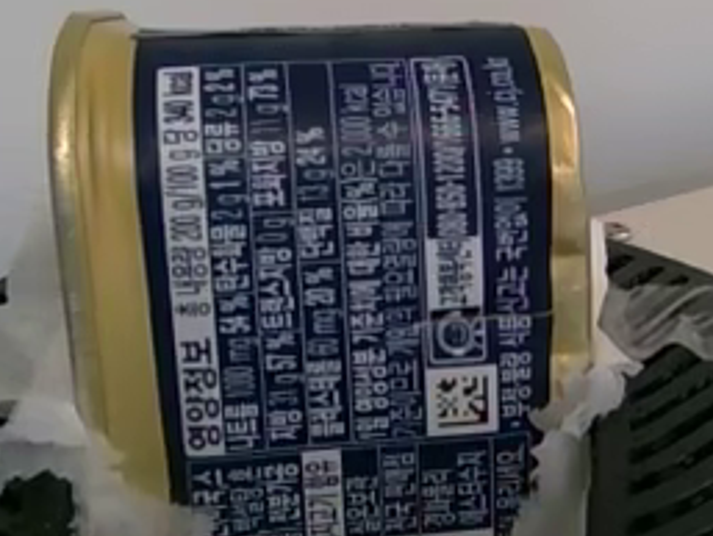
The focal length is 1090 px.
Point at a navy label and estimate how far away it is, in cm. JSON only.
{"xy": [348, 184], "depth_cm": 9.6}
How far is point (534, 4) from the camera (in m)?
0.44
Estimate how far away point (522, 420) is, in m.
0.10
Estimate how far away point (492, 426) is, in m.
0.10
